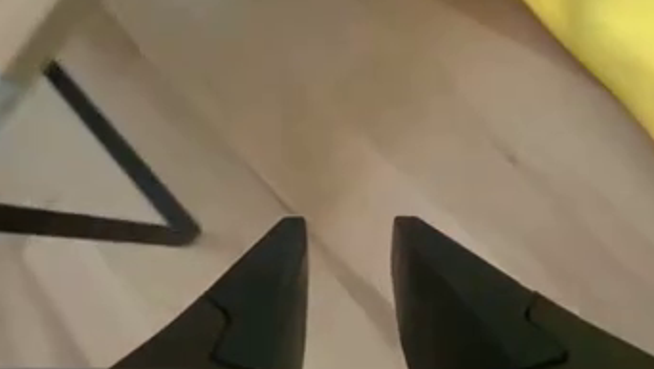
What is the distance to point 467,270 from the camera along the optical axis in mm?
85

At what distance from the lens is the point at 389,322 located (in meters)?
0.27

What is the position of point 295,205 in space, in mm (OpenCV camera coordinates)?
(-15, 10, 296)

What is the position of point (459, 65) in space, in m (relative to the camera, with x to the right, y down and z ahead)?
(0.059, -0.053, 0.274)

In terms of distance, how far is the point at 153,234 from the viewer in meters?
0.28

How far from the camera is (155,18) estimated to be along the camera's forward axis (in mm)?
341

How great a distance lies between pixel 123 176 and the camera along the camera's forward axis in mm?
335

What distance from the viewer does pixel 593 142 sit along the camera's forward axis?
0.25 meters

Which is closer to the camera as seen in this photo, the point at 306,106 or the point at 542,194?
the point at 542,194

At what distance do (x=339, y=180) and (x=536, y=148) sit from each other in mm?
87

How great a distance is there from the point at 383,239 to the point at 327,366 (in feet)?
0.20

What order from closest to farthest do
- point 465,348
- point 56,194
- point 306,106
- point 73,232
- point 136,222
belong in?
point 465,348 < point 73,232 < point 136,222 < point 306,106 < point 56,194

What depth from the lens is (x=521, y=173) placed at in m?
0.26

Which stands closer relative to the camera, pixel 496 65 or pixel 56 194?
pixel 496 65

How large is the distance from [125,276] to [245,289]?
27.1 cm

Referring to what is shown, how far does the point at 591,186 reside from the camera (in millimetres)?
249

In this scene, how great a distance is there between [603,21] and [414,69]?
80 millimetres

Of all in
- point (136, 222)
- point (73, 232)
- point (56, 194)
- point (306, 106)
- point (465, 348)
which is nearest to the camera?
point (465, 348)

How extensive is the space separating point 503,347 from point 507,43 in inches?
8.77

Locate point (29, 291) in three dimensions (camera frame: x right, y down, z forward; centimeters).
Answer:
(-17.0, 6.1, 35.0)

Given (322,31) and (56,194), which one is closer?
(322,31)

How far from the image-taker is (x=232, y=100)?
0.32m

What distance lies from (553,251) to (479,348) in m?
0.19
